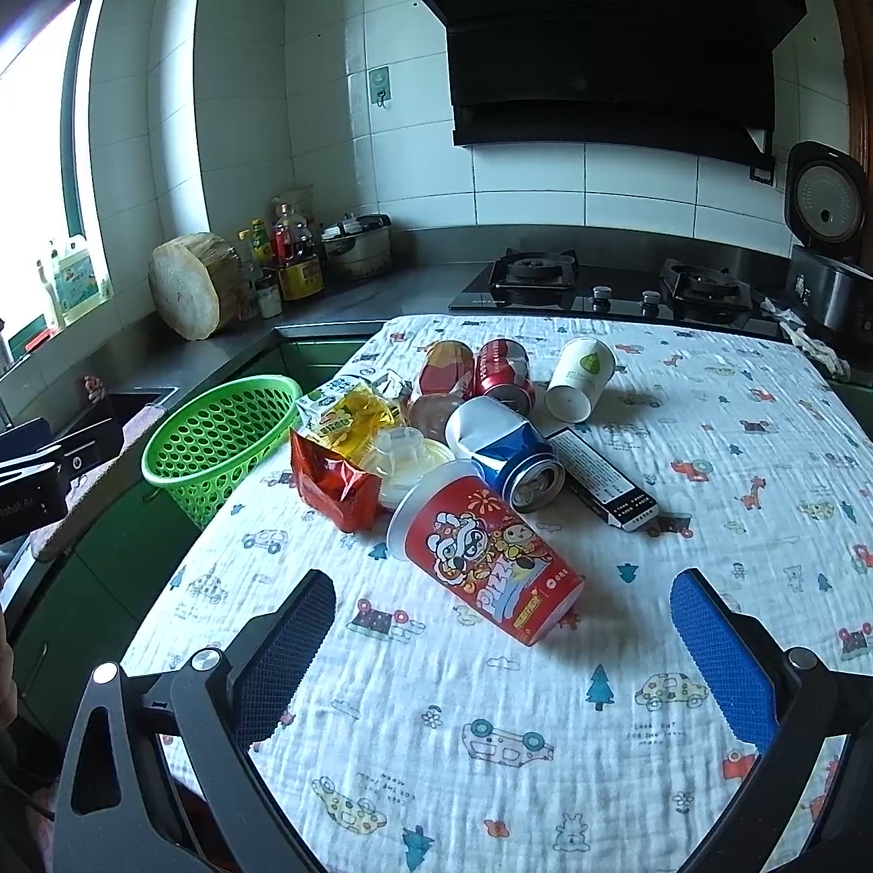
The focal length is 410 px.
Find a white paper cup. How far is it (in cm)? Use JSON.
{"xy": [579, 378], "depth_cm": 42.0}
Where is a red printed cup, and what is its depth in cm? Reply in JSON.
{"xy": [494, 558], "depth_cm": 23.8}
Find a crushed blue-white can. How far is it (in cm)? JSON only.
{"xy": [508, 447], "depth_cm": 33.3}
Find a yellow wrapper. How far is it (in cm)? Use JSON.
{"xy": [353, 420], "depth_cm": 37.5}
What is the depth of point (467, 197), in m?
1.062
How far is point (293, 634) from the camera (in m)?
0.082
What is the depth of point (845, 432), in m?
0.410
